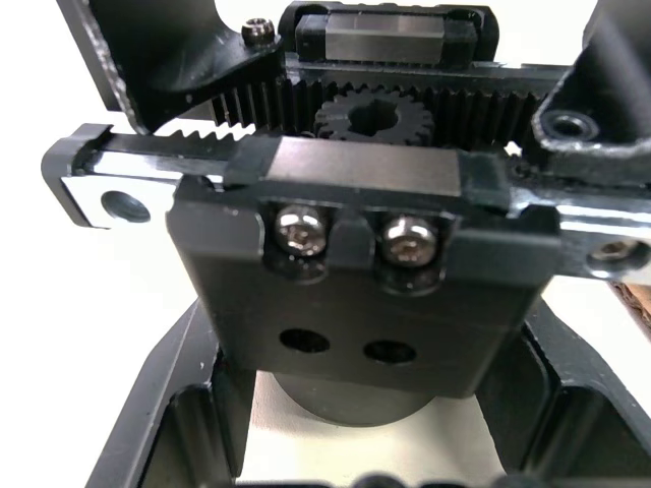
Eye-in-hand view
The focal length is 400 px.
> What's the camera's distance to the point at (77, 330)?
10.0 centimetres
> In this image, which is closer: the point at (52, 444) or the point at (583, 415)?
the point at (583, 415)
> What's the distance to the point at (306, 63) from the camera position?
6.5 centimetres
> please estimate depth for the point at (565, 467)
6.1 centimetres
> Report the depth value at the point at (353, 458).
8.2 centimetres
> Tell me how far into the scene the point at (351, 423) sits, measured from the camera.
8.4 centimetres
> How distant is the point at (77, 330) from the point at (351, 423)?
7.1 centimetres
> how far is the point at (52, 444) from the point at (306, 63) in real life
9.0 centimetres
